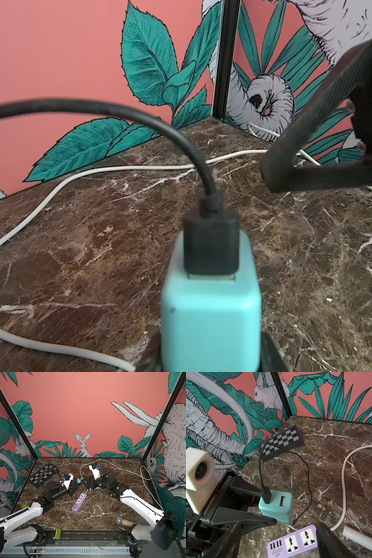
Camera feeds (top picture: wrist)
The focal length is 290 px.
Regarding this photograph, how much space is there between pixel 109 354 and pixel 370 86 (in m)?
0.329

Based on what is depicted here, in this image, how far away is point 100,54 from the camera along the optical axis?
0.572 meters

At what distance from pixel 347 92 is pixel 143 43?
58.8 centimetres

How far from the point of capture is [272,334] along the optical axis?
1.102ft

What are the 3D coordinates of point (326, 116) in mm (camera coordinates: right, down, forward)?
(60, -28, 119)

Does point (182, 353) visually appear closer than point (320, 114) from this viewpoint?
Yes

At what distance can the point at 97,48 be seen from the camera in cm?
56.3

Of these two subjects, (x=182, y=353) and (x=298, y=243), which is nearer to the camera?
(x=182, y=353)

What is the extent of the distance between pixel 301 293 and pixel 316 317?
0.035 metres

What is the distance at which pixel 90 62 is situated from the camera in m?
0.565

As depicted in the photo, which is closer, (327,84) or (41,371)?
(327,84)

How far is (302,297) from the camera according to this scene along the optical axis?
37.6 centimetres

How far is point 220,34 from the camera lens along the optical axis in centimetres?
78.5

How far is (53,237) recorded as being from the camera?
0.444 meters

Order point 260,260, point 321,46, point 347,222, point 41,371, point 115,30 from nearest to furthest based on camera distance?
point 41,371 < point 260,260 < point 347,222 < point 115,30 < point 321,46

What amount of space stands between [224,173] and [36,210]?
341 mm

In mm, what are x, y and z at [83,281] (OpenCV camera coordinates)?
(-128, 115, 387)

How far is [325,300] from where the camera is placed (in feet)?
1.225

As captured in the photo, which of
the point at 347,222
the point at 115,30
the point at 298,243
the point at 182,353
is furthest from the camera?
the point at 115,30

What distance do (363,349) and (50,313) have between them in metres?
0.366

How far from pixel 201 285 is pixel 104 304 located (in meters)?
0.323

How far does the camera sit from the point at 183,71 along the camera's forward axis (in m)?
0.742

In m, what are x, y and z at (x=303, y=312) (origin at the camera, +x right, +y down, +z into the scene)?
(0.151, 0.151, 0.358)
